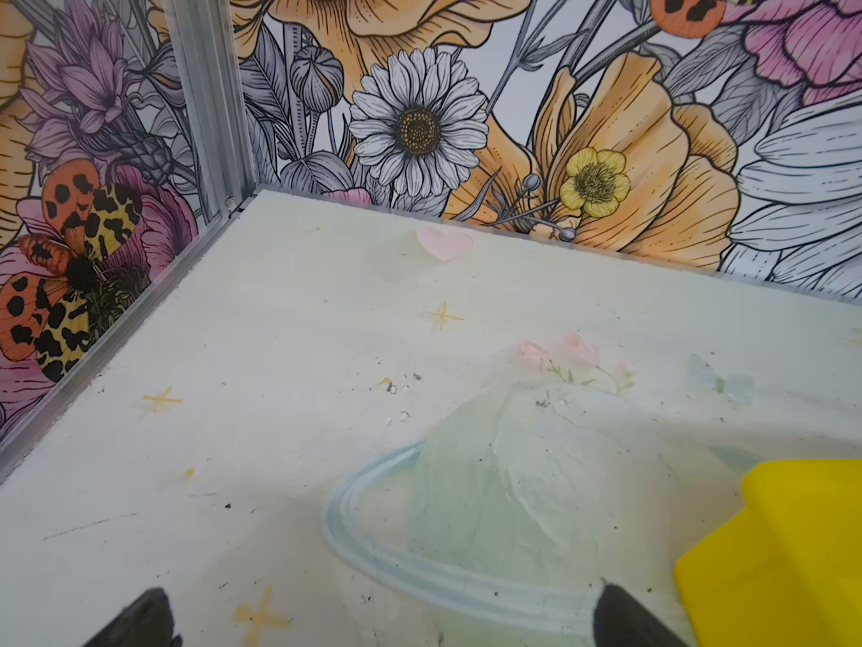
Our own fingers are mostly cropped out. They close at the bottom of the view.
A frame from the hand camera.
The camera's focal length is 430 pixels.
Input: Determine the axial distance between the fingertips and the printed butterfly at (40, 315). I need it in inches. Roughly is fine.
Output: Around 9 in
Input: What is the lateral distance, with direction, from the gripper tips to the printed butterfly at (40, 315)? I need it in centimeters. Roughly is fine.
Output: 23 cm to the left
